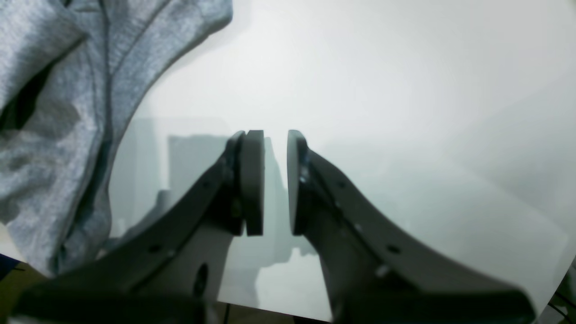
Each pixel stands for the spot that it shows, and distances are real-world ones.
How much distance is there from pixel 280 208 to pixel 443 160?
131mm

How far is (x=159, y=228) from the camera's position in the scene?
0.213 feet

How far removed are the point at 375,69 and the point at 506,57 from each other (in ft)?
0.333

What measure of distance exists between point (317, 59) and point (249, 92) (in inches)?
1.80

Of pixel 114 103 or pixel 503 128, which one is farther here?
pixel 503 128

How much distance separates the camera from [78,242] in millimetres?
146

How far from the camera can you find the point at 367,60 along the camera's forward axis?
0.513 ft

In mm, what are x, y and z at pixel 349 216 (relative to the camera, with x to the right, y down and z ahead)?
(17, 15, 69)

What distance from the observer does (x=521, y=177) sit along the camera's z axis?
0.688ft

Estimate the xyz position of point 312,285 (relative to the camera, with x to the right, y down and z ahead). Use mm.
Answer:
(20, 100, 201)

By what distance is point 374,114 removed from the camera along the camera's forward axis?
0.168m

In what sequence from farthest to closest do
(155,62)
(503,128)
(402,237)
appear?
(503,128), (155,62), (402,237)

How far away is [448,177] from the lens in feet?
0.639

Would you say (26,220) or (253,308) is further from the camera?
(253,308)

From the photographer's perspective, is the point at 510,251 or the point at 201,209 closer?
the point at 201,209

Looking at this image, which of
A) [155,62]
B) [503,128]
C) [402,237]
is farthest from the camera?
[503,128]

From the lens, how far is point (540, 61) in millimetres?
180

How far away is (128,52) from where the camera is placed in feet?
0.437

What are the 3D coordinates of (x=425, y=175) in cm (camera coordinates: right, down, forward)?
(10.7, 1.0, 19.0)

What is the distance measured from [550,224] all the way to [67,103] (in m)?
0.398

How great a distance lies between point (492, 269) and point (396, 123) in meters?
0.191

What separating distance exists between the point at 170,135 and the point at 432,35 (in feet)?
0.582

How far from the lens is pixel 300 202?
92 millimetres
